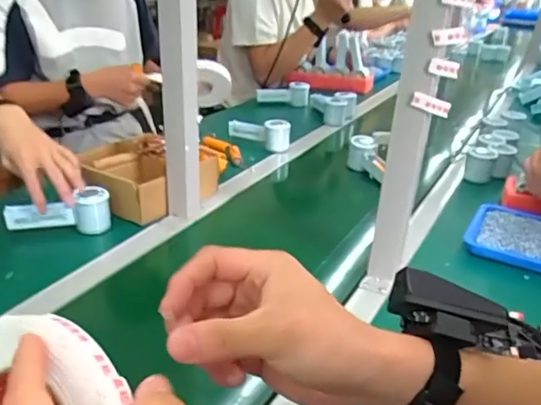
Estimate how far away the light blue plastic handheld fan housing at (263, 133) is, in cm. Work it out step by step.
Opposite edges: (228, 133), (290, 133)
True size ≈ 14.2 cm
Size in the image = 290 - 228 = 62 px
Focal length ≈ 530 px
Depth = focal length × true size / size in the image = 530 × 14.2 / 62 = 121.4 cm
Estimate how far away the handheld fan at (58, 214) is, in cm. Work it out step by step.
Opposite edges: (3, 211), (111, 211)
True size ≈ 16.4 cm
Size in the image = 111 - 3 = 108 px
Depth = focal length × true size / size in the image = 530 × 16.4 / 108 = 80.5 cm
